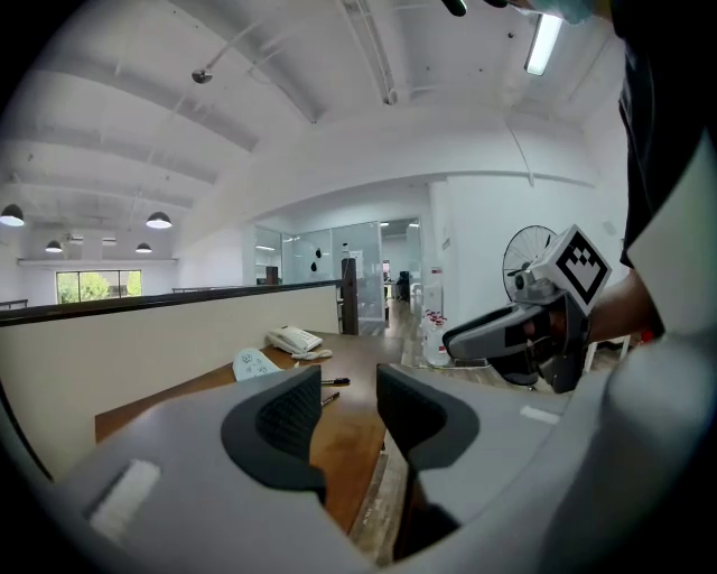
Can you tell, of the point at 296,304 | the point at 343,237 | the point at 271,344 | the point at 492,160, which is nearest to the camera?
the point at 271,344

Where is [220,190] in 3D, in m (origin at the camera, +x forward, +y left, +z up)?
(3.006, 3.114, 2.205)

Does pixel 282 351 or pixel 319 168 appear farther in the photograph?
pixel 319 168

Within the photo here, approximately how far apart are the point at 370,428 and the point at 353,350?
0.416 meters

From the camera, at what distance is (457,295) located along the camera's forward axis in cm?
172.4

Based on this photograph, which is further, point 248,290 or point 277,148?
point 277,148

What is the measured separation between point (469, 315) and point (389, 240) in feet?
10.245

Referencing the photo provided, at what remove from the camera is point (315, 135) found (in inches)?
84.09

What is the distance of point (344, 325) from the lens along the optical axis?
6.584 ft

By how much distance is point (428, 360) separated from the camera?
1.930 m

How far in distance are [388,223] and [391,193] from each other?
2.453ft

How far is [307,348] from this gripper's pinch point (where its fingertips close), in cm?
63.7

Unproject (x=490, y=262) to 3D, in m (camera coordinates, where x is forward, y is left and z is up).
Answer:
(1.500, -1.435, 0.232)

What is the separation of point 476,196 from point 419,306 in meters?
2.724

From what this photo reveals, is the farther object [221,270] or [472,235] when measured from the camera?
[221,270]

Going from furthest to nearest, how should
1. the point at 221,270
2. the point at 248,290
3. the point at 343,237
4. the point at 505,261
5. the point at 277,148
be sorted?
1. the point at 343,237
2. the point at 221,270
3. the point at 277,148
4. the point at 505,261
5. the point at 248,290

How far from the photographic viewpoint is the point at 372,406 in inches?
14.09

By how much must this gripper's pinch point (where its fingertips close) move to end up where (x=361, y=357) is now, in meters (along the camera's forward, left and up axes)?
(0.524, -0.019, -0.231)

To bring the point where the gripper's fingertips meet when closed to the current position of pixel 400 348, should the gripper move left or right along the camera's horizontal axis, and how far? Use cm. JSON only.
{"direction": "right", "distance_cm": 19.3}

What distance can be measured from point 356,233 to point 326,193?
200.4cm

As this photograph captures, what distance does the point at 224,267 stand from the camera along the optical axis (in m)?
3.150

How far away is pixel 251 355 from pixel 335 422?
1.262ft

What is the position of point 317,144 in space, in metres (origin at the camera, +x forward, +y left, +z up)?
(2.123, 0.563, 2.163)

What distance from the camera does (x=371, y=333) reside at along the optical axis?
10.705ft

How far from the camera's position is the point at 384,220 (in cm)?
376.3

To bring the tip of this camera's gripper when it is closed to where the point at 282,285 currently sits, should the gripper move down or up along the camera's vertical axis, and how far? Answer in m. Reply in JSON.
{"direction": "up", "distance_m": 0.051}

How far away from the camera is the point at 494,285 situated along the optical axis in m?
1.485
